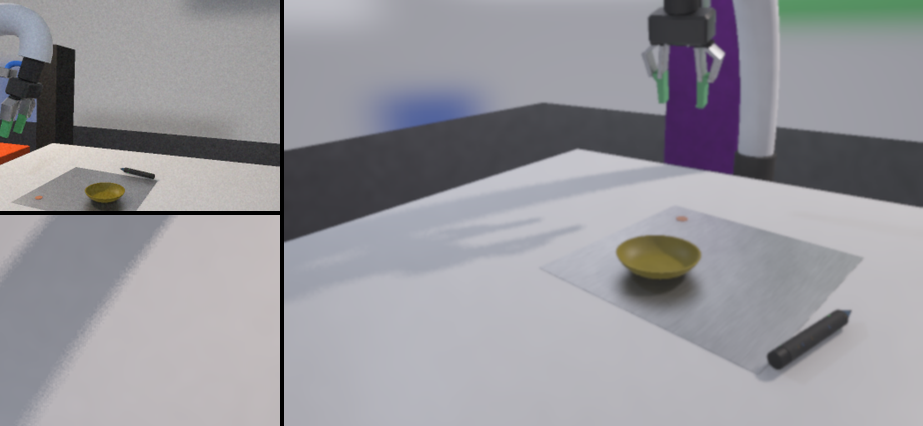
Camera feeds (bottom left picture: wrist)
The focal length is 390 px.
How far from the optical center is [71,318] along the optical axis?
1.113 ft

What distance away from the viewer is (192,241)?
1.102 ft

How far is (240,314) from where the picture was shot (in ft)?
1.020

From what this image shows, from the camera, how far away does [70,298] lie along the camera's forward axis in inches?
13.54

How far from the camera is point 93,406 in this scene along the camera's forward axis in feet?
1.033
